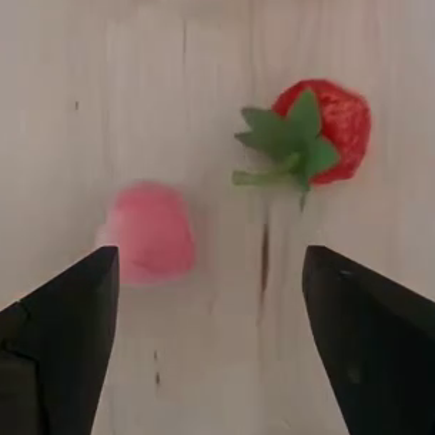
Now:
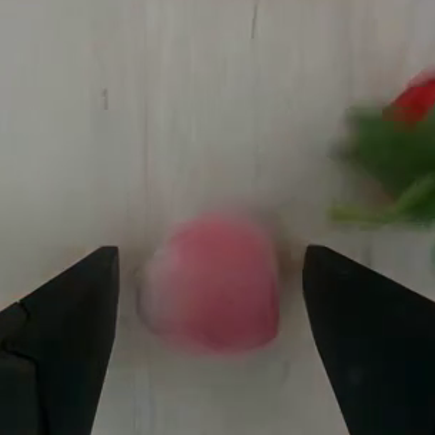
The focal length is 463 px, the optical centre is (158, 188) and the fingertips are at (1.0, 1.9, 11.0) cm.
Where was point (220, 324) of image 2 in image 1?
[154, 259]
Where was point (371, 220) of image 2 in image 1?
[259, 181]
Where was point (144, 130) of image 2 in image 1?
[105, 126]
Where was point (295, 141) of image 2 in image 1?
[211, 129]
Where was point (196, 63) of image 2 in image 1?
[142, 75]
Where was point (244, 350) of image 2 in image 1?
[175, 274]
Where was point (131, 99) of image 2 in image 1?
[95, 103]
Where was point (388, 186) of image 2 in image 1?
[269, 156]
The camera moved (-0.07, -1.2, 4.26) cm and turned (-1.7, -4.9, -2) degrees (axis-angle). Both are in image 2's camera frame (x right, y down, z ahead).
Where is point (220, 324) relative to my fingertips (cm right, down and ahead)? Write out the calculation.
Same point in image 1: (154, 259)
Lens distortion: small
Without the rotation = (154, 259) rotated by (1.7, 4.9, 2) degrees = (191, 246)
Disparity in y = 246 - 324 = -78 px
Pixels from centre = 246 - 188 = 58 px
Depth = (focal length * move down - pixels from centre * move ahead) / disparity = (463 * (-1.2) - 58 * 4.26) / (-78) = (-555.6 - 247.08) / (-78) = -802.68 / (-78) = 10.3 cm
Right of the camera = (x - centre x) * depth / focal length = (220 - 158) * 10.3 / 463 = 1.4 cm
Down from the camera = (y - centre y) * depth / focal length = (324 - 188) * 10.3 / 463 = 3.0 cm
Offset = (right, down, depth) - fingertips = (1.4, 3.0, 10.3) - (1.0, 1.9, 11.0) = (0.4, 1.1, -0.7) cm
Is that point where the fingertips would close? yes
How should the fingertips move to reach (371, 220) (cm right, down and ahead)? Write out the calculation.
Same point in image 1: (259, 181)
Lens distortion: small
Without the rotation = (259, 181) rotated by (1.7, 4.9, 2) degrees = (302, 171)
Disparity in x = 302 - 371 = -69 px
Pixels from centre = 302 - 158 = 144 px
Depth = (focal length * move right - pixels from centre * move ahead) / disparity = (463 * (-0.07) - 144 * 4.26) / (-69) = (-32.41 - 613.44) / (-69) = -645.85 / (-69) = 9.4 cm
Right of the camera = (x - centre x) * depth / focal length = (371 - 158) * 9.4 / 463 = 4.3 cm
Down from the camera = (y - centre y) * depth / focal length = (220 - 188) * 9.4 / 463 = 0.6 cm
Offset = (right, down, depth) - fingertips = (4.3, 0.6, 9.4) - (1.0, 1.9, 11.0) = (3.3, -1.3, -1.6) cm
Is that point where the fingertips would close? maybe
